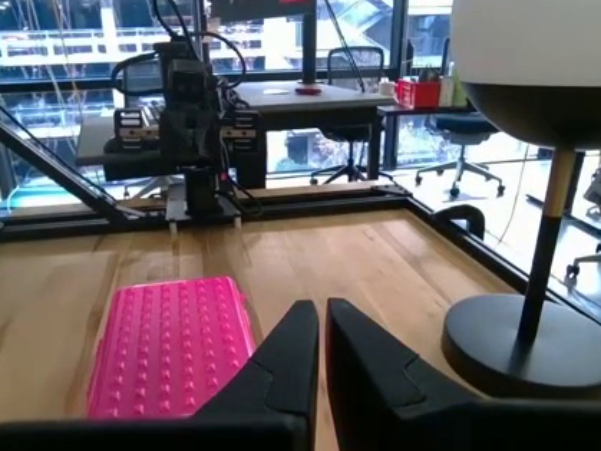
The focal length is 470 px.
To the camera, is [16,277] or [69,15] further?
[69,15]

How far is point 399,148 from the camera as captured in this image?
143.64 inches

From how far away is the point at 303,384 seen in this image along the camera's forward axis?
6.6 centimetres

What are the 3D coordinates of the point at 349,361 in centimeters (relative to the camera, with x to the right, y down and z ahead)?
(0.8, 2.2, 7.7)

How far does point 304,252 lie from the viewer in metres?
0.678

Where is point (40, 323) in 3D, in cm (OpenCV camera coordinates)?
(-29.0, 11.0, 50.0)

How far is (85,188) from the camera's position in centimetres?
74.3

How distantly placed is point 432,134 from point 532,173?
86.1 cm

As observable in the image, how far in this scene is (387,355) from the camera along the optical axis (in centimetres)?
7.5

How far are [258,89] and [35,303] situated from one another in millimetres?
1083

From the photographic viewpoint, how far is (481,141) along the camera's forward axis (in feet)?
10.761

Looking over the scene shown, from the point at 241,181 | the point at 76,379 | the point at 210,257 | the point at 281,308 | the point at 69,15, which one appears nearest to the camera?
the point at 76,379

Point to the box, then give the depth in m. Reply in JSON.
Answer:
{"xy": [171, 339], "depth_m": 0.378}

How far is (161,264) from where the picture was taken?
635mm

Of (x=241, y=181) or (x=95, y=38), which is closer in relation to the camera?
(x=241, y=181)

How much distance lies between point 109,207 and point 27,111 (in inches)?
118.62

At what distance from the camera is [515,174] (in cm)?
364.8

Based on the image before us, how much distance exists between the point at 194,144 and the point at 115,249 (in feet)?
0.766
